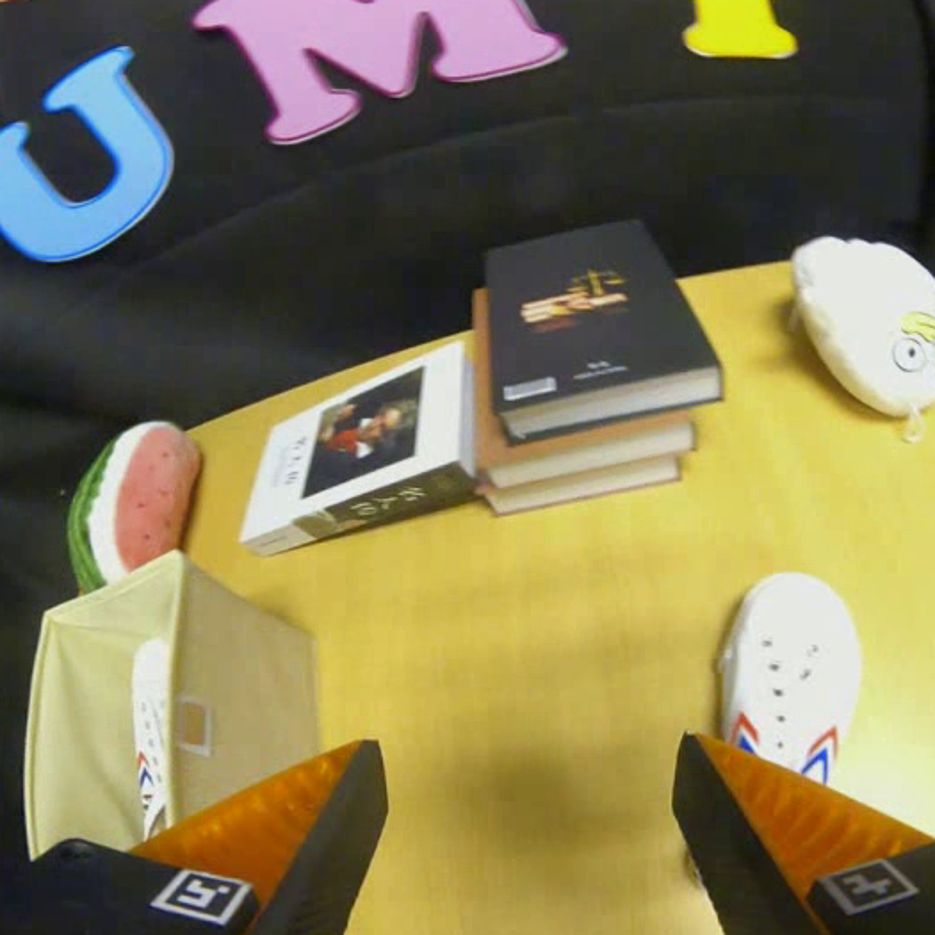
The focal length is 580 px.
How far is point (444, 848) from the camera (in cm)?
35.2
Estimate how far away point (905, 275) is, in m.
0.371
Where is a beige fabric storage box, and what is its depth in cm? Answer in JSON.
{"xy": [243, 668], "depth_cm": 37.1}
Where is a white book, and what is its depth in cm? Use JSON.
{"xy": [663, 469], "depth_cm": 46.0}
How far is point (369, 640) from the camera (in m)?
0.477
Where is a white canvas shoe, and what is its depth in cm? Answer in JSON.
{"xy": [789, 665], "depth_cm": 30.7}
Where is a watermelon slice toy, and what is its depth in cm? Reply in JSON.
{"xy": [132, 499], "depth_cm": 54.2}
